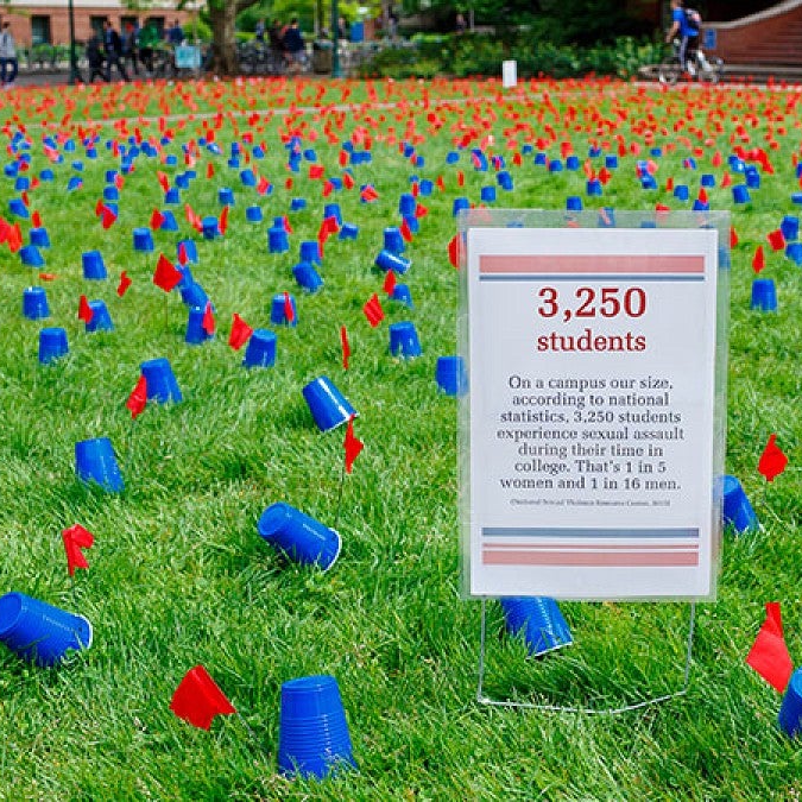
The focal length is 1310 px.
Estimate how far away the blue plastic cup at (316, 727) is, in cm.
217.2
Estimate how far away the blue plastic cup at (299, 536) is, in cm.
295.3
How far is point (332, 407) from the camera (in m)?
3.883
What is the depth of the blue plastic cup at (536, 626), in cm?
261.9
